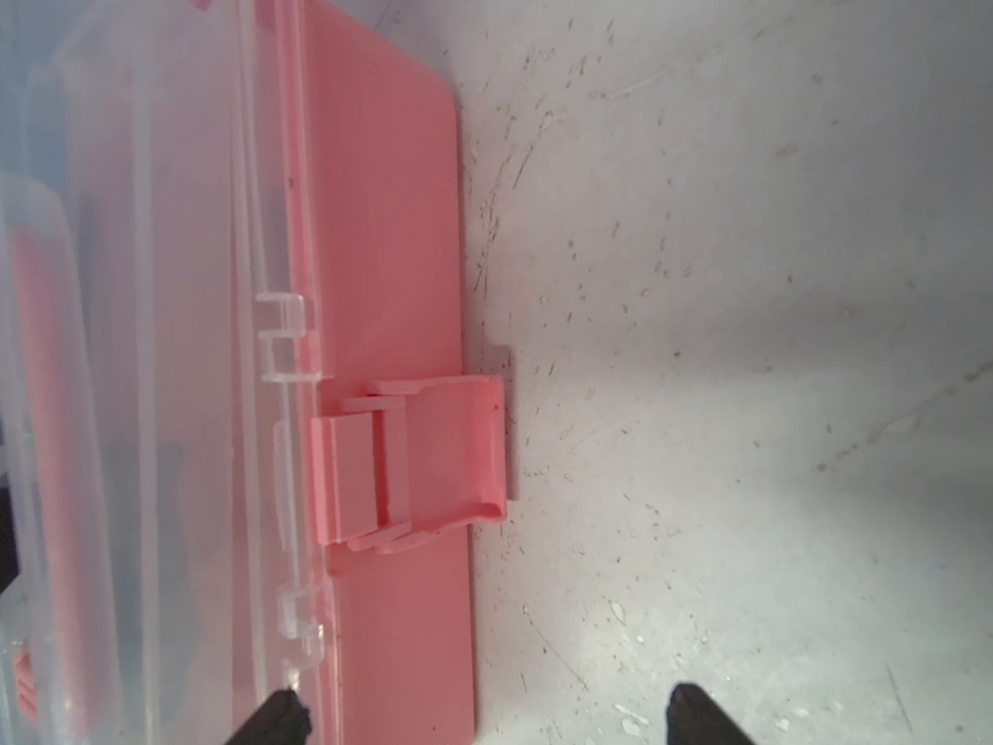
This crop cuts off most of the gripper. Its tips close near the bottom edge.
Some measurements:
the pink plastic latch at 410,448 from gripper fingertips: 8.0 cm.
